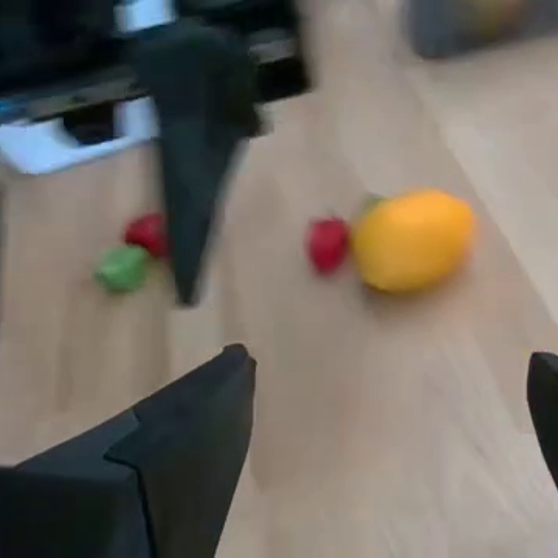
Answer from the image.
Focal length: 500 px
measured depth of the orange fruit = 28.9 cm
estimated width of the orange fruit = 7.7 cm
